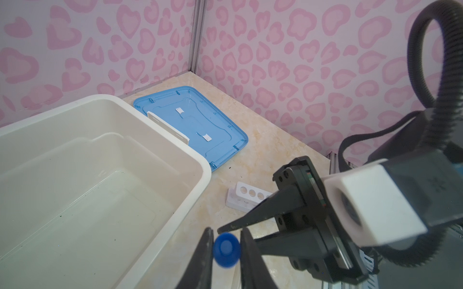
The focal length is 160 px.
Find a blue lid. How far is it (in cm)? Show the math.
Position in the image: (217, 139)
Opposite edges: (157, 92), (234, 154)
Size in pixels = √((234 - 157)² + (154 - 92)²) = 99 px
Physical size ≈ 34.0 cm
Depth = focal length · physical size / size in pixels = 160 · 34.0 / 99 = 54.9 cm
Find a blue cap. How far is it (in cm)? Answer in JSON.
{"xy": [227, 248], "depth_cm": 8.3}
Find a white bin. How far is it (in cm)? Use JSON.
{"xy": [103, 183], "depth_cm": 34.5}
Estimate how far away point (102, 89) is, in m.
0.49
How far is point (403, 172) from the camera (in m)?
0.07
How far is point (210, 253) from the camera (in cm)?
7.8
